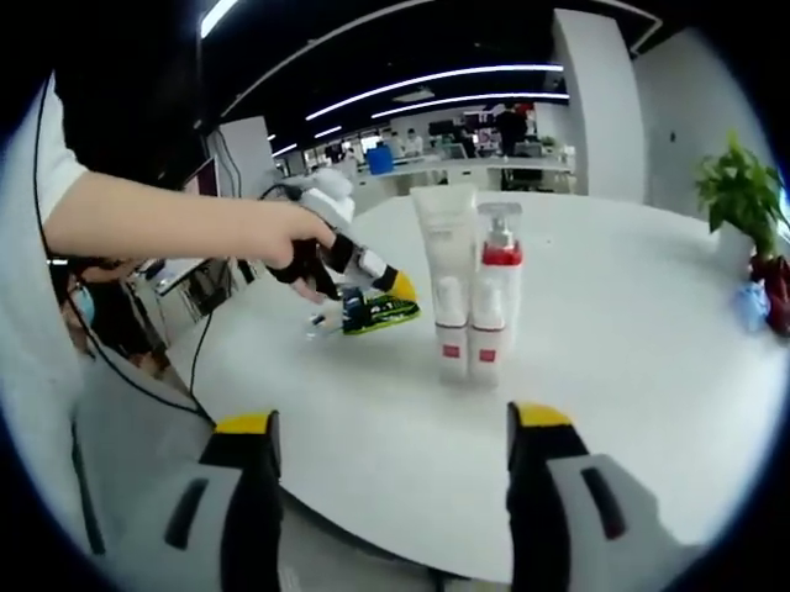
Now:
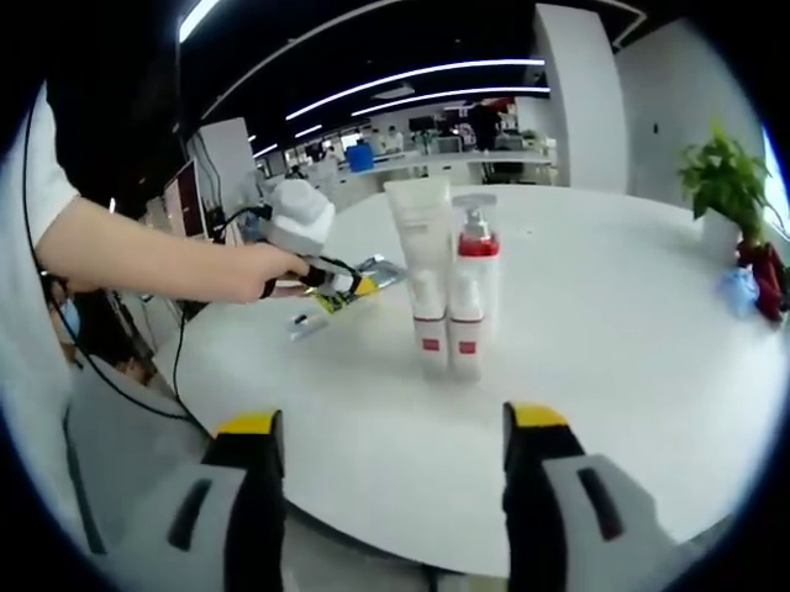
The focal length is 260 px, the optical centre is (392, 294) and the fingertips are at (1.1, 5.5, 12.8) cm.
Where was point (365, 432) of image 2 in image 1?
[381, 436]
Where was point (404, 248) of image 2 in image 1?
[428, 254]
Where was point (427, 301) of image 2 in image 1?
[450, 308]
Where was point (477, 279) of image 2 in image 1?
[500, 288]
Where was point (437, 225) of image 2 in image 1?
[462, 231]
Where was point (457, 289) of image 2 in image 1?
[480, 297]
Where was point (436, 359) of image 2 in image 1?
[456, 366]
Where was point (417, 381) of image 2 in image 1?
[435, 387]
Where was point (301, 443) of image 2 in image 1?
[313, 444]
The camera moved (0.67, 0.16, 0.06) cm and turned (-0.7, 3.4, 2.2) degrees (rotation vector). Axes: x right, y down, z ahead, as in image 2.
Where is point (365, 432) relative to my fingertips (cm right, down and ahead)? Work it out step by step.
In image 1: (381, 436)
Lens distortion: too large to triangulate
Depth by eye ≈ 21.9 cm
Right of the camera ≈ -2.5 cm
Down from the camera ≈ 13.0 cm
From the fingertips = (right, down, depth) − fingertips = (-2.5, 13.0, 21.9) − (1.1, 5.5, 12.8) = (-3.6, 7.5, 9.1) cm
If I closed now, would that point be between the fingertips? no
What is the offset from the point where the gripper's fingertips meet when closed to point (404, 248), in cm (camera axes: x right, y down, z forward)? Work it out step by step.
In image 1: (428, 254)
Lens distortion: small
Without the rotation = (428, 254) rotated by (0.7, -3.4, -2.2) degrees = (411, 250)
Disparity in x = 411 − 404 = 7 px, too small to triangulate
Depth by eye ≈ 25.1 cm
Right of the camera = (x − centre x) × depth ÷ focal length = (404 − 392) × 25.1 ÷ 260 = 1.2 cm
Down from the camera = (y − centre y) × depth ÷ focal length = (248 − 294) × 25.1 ÷ 260 = -4.4 cm
From the fingertips = (right, down, depth) − fingertips = (1.2, -4.4, 25.1) − (1.1, 5.5, 12.8) = (0.1, -9.9, 12.3) cm
If I closed now, would that point be between the fingertips? no
